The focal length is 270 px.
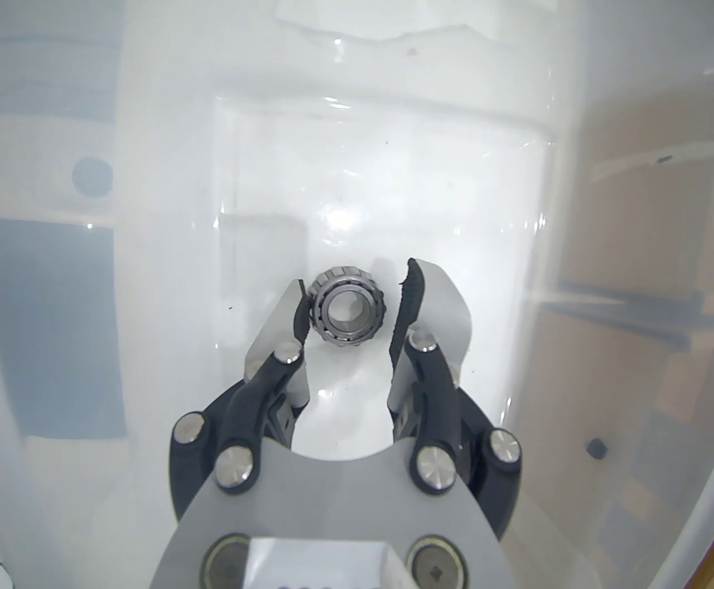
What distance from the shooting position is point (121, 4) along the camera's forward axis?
9.9 cm

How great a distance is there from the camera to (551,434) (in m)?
0.132

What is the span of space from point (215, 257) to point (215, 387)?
6.7 cm

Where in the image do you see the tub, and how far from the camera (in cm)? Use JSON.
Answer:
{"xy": [445, 184], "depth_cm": 13.2}

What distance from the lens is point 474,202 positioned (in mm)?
136

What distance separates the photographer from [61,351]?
0.122 metres

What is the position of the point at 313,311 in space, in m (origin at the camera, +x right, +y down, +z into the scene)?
(-0.015, 0.013, 0.116)

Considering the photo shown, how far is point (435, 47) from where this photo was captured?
0.121m

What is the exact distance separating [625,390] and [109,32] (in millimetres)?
265

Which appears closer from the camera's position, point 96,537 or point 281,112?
point 281,112

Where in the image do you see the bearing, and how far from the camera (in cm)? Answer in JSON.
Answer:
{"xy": [347, 305], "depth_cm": 13.0}

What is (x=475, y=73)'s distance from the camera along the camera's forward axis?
0.410 feet

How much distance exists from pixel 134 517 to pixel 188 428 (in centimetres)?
15.1

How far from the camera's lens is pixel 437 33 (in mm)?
120

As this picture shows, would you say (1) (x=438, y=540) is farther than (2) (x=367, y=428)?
No

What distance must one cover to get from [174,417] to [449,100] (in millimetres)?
210

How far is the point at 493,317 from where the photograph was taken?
0.149 metres

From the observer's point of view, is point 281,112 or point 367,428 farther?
point 367,428

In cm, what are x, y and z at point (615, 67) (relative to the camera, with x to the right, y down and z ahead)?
(13.5, -10.7, 11.6)
